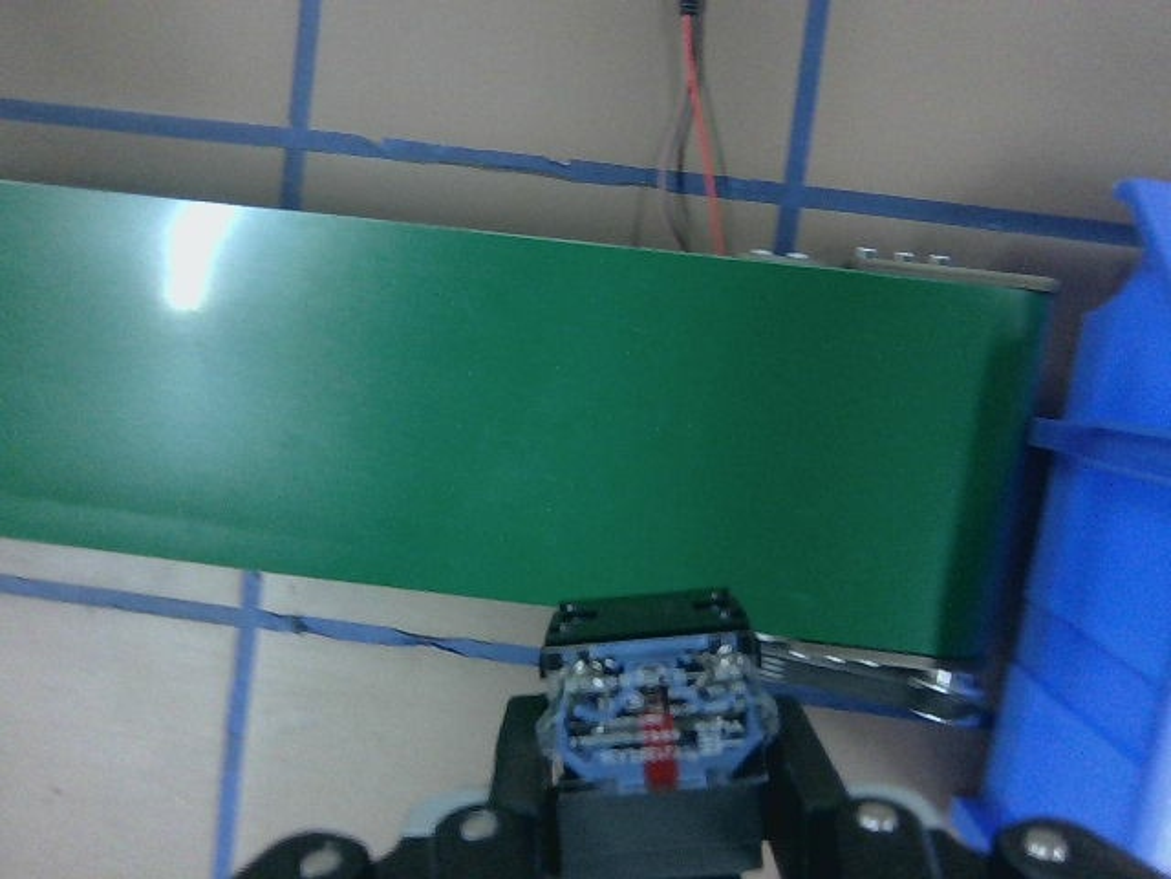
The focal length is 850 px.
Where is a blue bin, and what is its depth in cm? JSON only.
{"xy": [1084, 731], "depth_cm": 33.5}
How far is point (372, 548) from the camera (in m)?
0.35
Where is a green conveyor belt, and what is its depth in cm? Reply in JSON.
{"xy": [416, 407], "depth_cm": 34.5}
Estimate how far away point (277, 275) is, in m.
0.34
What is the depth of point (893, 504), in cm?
33.8
